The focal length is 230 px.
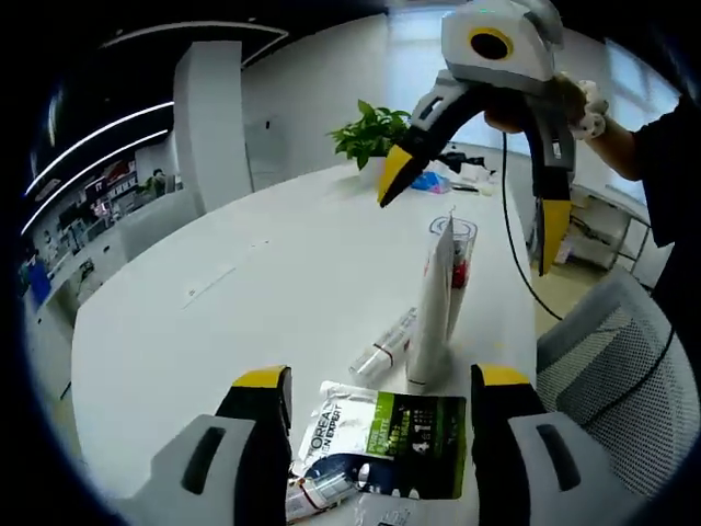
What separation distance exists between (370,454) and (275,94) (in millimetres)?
3291

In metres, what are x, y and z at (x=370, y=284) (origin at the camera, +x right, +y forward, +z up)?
(-0.005, 0.389, -0.025)

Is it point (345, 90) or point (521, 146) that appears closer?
point (521, 146)

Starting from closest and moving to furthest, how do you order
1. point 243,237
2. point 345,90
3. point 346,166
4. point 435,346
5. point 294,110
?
point 435,346 → point 243,237 → point 346,166 → point 345,90 → point 294,110

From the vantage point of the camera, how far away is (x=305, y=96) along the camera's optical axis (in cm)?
201.1

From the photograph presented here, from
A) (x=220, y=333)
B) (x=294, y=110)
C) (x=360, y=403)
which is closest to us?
(x=360, y=403)

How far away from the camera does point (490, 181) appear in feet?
3.351

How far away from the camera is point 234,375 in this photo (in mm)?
235

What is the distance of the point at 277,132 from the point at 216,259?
8.812ft

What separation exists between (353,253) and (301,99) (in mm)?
2600

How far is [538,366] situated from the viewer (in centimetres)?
24.5

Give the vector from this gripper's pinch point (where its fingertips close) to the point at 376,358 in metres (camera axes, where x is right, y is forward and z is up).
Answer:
(0.006, 0.112, -0.045)

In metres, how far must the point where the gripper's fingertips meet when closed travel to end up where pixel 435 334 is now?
0.059

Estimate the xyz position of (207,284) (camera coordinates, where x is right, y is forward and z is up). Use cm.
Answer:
(-34.7, 39.3, -3.1)

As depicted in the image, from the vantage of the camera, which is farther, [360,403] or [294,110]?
[294,110]

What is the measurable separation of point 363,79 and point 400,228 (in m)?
2.120

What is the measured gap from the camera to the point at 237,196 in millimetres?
2386

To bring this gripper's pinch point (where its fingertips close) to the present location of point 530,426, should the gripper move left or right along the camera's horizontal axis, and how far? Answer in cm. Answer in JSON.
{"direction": "right", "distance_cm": 5.3}

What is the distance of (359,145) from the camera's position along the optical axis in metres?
0.808

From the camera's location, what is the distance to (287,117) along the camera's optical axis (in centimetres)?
222.1

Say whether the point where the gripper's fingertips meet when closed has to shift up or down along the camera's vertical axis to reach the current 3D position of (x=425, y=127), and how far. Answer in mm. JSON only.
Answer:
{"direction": "up", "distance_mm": 157}

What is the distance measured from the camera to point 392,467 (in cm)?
15.4

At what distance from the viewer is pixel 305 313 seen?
1.091 ft

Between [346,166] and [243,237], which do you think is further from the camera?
[346,166]

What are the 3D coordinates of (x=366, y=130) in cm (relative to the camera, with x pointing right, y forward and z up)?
(-2.9, 80.5, 55.3)

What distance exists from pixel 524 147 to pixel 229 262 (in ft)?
7.264

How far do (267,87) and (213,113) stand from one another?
3.060 ft
